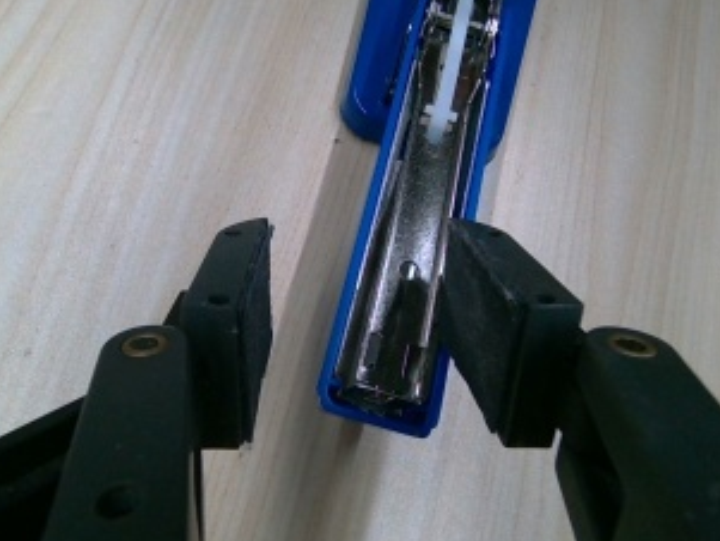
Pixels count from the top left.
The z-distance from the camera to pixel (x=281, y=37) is 16.5 cm.
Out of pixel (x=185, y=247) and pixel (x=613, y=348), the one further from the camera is pixel (x=185, y=247).
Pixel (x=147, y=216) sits 14.1 cm from the camera.
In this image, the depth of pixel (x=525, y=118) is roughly 17.2 cm.
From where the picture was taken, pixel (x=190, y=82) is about 15.6 cm away.
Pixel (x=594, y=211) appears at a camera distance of 16.5 cm.
